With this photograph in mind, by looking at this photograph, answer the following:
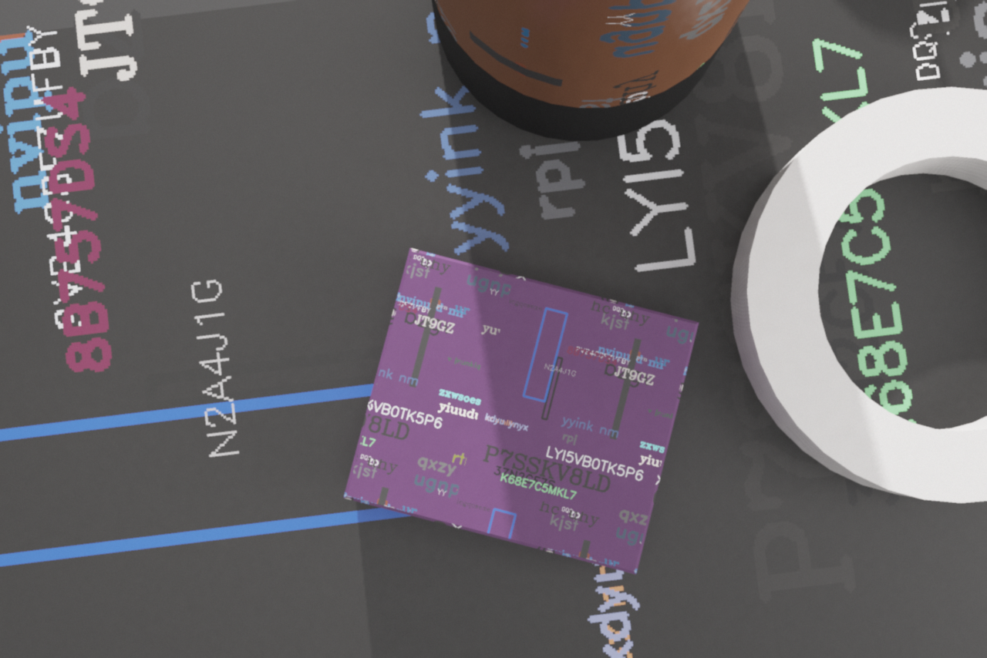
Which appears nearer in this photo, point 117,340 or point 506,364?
point 506,364

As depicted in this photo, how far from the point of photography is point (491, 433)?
33.3cm

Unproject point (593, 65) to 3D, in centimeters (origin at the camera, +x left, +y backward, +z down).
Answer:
(-2.3, -28.8, -6.1)

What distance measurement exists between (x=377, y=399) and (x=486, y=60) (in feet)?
0.309

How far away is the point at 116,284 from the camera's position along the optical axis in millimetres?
365

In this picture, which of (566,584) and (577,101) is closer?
(577,101)

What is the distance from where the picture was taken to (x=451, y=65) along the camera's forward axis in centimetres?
36.8

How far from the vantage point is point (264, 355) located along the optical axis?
36.3cm

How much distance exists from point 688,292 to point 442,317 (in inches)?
3.03

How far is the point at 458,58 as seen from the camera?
0.344 metres

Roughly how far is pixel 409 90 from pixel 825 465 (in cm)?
16.5

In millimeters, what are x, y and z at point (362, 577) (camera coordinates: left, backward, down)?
(38, -358, 72)

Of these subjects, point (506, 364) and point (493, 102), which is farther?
point (493, 102)

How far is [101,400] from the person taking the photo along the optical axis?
1.188ft

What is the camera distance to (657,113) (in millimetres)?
357

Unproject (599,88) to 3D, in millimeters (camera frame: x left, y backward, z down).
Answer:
(-26, -308, -60)

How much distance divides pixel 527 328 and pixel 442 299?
2.4cm

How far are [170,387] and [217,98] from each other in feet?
0.286

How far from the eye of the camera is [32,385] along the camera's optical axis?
1.189ft

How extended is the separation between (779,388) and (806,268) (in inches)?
1.34

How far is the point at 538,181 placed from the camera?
0.366 m
